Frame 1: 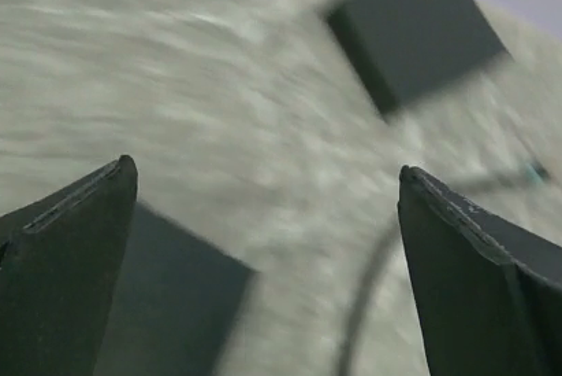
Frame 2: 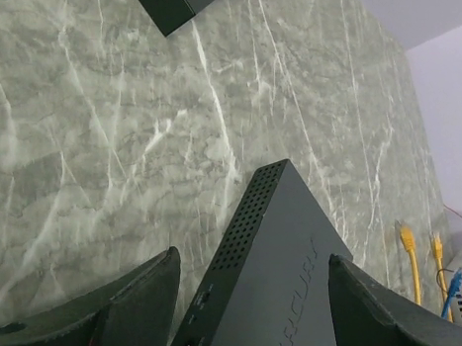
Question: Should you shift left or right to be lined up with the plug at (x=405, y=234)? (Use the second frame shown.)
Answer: right

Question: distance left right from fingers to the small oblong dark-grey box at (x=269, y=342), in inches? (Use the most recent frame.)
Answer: 0.3 to the right

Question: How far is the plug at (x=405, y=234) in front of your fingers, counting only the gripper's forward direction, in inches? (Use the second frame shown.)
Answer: 7.6

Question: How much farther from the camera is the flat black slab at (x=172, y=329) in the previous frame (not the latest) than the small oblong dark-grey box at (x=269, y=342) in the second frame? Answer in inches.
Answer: 2.2

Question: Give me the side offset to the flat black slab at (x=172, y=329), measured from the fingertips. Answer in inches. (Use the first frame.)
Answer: 1.8 to the left

